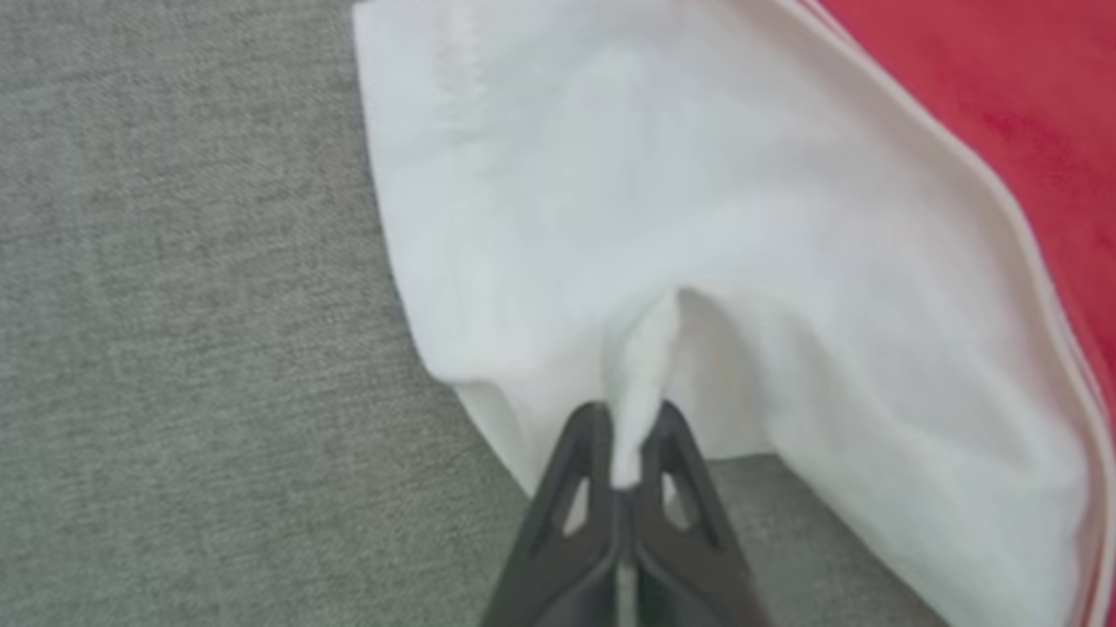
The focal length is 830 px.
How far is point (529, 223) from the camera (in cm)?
12.8
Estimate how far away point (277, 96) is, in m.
0.128
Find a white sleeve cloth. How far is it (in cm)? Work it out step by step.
Position in the image: (690, 233)
Endpoints: (365, 118), (1079, 419)
Apparent size = sqrt((1079 - 365)^2 + (419 - 118)^2) = 775 px
Physical size: about 12.4 cm
Distance from the camera = focal length * physical size / apparent size = 830 * 12.4 / 775 = 13.3 cm
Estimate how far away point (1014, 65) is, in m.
0.147
